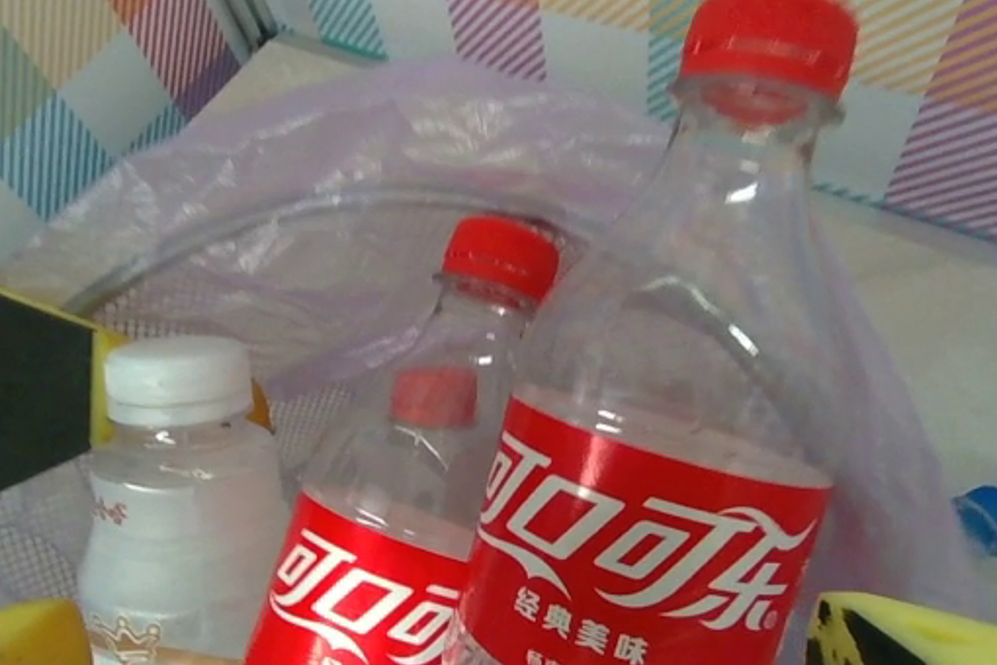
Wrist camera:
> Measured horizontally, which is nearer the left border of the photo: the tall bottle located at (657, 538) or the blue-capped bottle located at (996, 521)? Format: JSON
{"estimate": "the tall bottle"}
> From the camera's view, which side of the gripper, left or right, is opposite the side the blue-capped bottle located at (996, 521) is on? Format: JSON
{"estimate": "left"}
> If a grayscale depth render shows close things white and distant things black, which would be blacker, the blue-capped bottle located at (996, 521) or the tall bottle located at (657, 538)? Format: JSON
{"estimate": "the blue-capped bottle"}
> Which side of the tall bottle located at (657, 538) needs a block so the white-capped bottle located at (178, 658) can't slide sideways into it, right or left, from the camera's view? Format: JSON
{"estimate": "left"}
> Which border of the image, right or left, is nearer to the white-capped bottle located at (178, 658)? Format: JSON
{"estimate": "left"}
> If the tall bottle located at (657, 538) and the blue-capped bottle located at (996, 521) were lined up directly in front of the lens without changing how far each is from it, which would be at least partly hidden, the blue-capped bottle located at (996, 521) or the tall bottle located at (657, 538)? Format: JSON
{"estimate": "the blue-capped bottle"}
